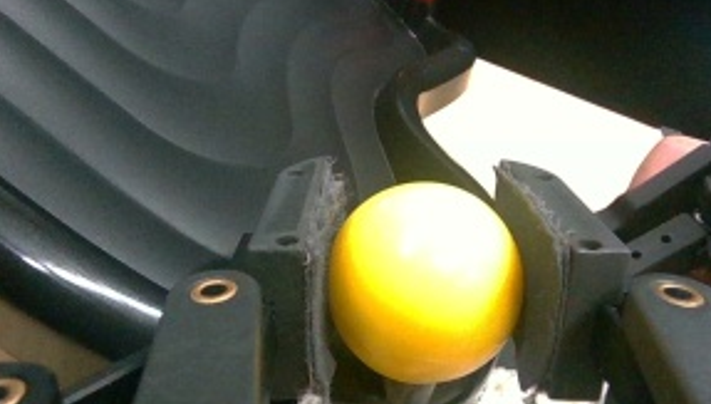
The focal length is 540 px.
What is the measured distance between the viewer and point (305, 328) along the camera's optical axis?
8.0cm

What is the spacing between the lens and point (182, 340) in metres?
0.064

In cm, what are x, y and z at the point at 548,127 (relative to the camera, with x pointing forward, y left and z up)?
(48.9, -17.7, 6.8)

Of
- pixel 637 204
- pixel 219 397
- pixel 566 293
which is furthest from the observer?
pixel 637 204

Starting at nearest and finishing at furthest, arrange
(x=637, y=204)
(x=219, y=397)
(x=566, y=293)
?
(x=219, y=397) → (x=566, y=293) → (x=637, y=204)

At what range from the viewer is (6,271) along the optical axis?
0.130 meters

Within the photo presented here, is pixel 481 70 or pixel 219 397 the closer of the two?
pixel 219 397

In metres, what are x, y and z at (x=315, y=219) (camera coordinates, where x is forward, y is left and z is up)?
(0.089, 0.006, -0.003)

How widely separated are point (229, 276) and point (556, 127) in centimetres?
47.0

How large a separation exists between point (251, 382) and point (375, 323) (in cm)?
3.3

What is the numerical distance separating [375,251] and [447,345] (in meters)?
0.019

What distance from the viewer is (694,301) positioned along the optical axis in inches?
2.71

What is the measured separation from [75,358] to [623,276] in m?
0.111

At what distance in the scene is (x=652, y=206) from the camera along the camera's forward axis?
16.4cm

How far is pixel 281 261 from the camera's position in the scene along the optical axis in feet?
0.255

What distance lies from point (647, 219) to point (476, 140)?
282 millimetres

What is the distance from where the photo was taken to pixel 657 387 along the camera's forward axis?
0.198 feet

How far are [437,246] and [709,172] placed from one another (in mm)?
120

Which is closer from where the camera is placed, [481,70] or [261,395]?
[261,395]

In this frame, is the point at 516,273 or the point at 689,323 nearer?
the point at 689,323

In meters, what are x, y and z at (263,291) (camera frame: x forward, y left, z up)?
(0.079, 0.013, -0.013)

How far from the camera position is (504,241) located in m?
0.091

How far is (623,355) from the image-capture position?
71 millimetres
